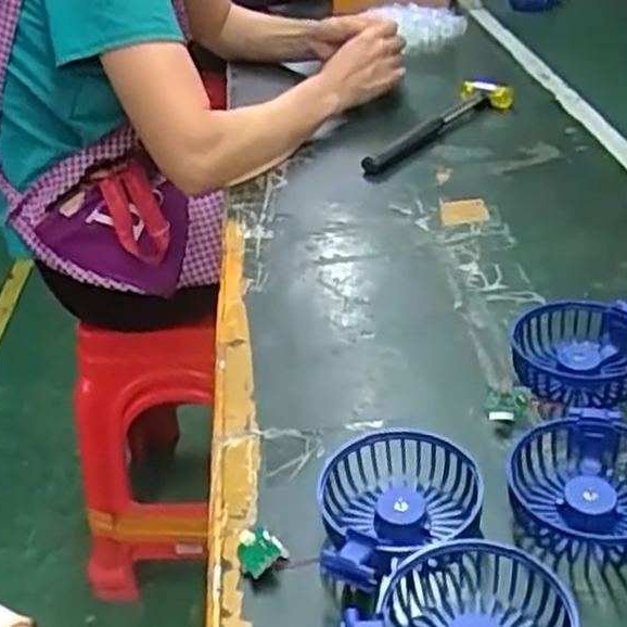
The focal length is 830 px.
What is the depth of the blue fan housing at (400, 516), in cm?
45.1
